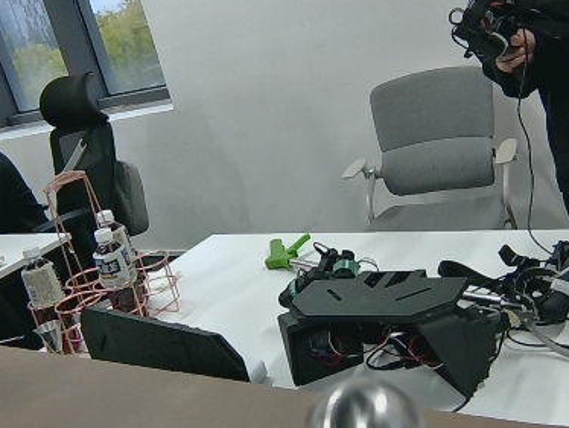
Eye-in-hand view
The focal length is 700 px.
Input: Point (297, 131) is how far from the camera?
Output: 3.070 meters.
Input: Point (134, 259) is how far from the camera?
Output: 1.369 meters.
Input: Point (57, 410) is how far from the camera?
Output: 0.949 meters.
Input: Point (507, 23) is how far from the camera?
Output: 1.259 meters.
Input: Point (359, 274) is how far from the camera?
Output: 1.107 meters.
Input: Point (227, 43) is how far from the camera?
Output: 3.066 meters.
